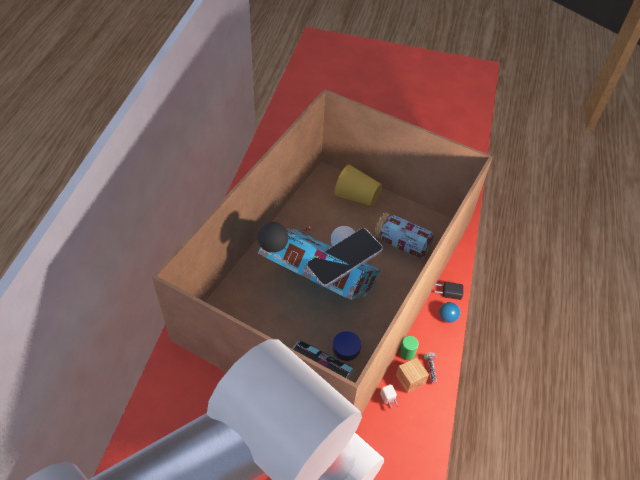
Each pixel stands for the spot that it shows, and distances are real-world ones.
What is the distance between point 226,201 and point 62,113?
1.74 m

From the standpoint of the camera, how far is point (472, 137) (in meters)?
1.68

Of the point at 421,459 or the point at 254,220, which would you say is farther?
the point at 254,220

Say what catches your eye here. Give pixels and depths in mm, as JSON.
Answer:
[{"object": "charger", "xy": [388, 395], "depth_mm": 1187}, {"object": "cylinder", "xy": [346, 346], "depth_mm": 1251}]

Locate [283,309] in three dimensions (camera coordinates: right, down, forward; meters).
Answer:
(-0.076, 0.144, 1.322)

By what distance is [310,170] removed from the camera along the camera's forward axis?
61.14 inches

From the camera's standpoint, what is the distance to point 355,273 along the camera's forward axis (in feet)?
3.95

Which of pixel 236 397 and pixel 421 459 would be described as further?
pixel 421 459

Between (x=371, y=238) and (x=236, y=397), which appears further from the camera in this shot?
(x=371, y=238)

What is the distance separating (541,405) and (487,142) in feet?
2.72

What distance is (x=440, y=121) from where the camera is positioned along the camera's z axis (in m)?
1.71

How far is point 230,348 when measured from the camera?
1138 millimetres

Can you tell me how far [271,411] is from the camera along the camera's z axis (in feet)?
1.95

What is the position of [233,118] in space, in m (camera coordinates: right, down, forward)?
(-0.278, -0.391, 2.057)

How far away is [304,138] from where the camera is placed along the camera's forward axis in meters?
1.43

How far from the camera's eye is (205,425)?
2.078 feet

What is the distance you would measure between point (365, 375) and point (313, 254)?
0.30 m

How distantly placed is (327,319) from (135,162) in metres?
0.55
